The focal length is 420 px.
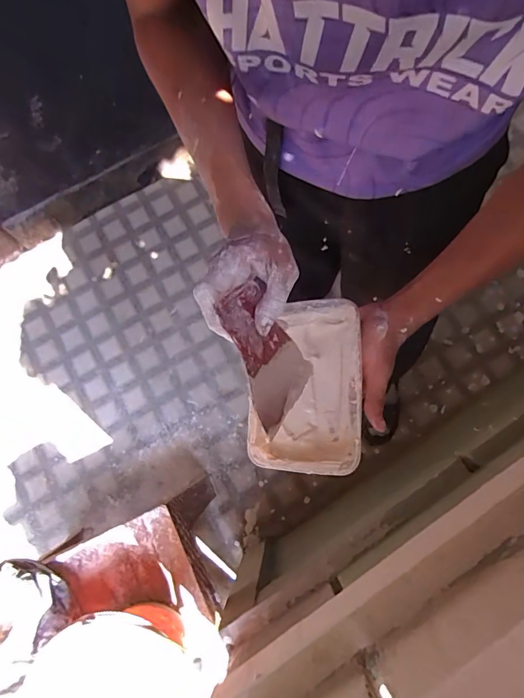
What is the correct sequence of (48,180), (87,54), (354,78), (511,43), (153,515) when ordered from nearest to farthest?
(511,43)
(354,78)
(153,515)
(87,54)
(48,180)

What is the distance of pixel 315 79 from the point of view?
36.2 centimetres

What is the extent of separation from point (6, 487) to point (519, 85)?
1635 mm

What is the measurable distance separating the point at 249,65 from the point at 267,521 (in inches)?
47.89

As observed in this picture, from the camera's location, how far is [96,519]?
1306 mm

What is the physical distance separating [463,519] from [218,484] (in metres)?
0.910

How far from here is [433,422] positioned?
1295mm

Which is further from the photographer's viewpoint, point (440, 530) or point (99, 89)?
point (99, 89)

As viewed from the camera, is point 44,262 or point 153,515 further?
point 44,262

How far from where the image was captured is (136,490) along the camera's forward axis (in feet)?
4.361

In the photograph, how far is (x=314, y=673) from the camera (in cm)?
47.8

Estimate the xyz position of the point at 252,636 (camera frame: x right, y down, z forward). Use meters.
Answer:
(-0.017, 0.490, 0.716)

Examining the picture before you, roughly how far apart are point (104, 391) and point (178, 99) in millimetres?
1178

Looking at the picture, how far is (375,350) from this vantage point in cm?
41.0

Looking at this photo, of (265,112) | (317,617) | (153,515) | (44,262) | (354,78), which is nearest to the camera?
(354,78)

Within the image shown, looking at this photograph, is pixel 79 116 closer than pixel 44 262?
Yes

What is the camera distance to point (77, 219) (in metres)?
1.540

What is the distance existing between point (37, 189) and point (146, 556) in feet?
3.775

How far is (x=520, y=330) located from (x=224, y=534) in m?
1.140

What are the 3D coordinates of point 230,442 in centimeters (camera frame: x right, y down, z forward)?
(-10.2, 30.2, 135.6)

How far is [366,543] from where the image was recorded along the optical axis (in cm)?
75.3

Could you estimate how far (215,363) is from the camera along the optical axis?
56.38 inches

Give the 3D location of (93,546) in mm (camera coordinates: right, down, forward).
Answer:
(-349, 409, 870)
